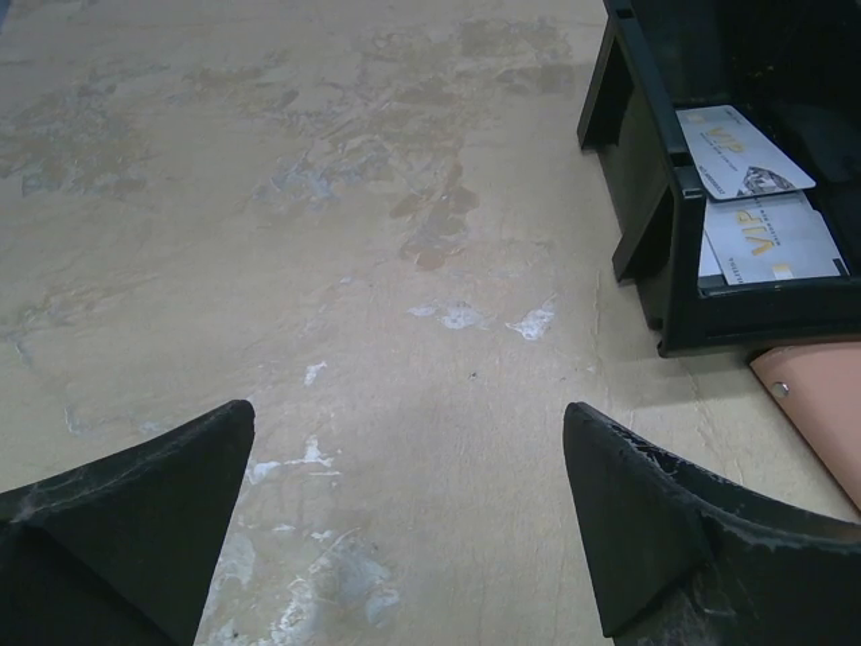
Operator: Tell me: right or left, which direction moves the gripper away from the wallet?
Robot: Left
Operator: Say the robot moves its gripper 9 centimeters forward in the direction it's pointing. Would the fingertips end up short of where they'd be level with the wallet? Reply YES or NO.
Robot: NO
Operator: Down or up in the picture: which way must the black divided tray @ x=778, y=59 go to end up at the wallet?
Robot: Down
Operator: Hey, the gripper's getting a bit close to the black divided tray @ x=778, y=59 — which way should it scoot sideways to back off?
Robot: Left
